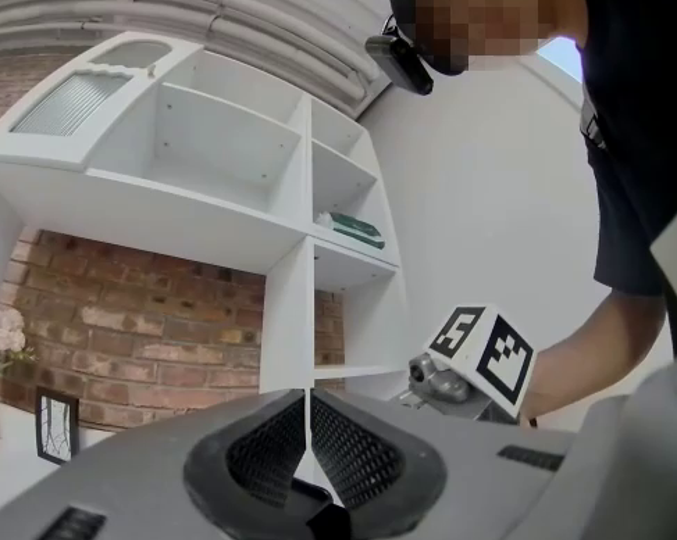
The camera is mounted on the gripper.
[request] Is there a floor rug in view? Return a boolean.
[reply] False
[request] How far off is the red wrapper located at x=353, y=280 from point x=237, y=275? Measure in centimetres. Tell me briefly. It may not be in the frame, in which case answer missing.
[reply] missing
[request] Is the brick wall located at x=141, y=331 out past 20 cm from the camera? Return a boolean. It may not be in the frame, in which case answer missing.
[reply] True
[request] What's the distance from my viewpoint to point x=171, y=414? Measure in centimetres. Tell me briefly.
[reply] Around 31.0 cm.
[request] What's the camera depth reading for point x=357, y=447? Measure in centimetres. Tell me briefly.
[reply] Looks like 6.4 cm.
